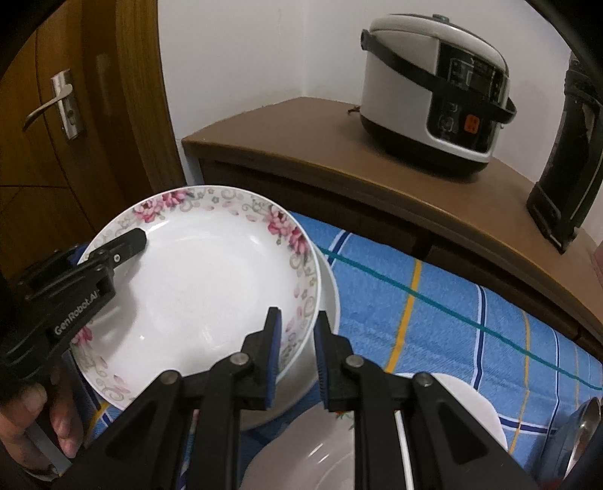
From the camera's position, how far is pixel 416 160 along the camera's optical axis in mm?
242

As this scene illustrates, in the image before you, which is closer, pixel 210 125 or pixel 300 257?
pixel 300 257

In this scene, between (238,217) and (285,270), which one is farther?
(238,217)

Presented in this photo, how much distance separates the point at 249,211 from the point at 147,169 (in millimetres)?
223

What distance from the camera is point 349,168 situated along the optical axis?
0.228 m

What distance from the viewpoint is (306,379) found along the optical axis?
0.409 ft

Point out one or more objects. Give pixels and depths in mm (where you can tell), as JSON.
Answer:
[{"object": "white bowl", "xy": [309, 460]}, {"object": "plain white dish", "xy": [330, 290], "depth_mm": 174}, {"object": "blue checked cloth", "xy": [452, 313], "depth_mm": 163}]

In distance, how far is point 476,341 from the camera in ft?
0.472

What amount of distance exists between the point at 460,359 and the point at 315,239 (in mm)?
172

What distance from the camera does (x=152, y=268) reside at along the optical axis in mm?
156

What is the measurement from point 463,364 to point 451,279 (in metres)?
0.087

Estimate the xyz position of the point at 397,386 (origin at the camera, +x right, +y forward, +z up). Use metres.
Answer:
(0.036, 0.066, -0.045)

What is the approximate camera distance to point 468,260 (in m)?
0.201

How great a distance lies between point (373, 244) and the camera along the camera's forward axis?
0.216m

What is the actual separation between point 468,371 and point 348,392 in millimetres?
146

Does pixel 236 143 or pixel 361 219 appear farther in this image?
pixel 236 143

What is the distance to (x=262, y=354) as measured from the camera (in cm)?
8.1

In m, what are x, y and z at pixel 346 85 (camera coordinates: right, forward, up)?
(0.131, 0.457, 0.435)
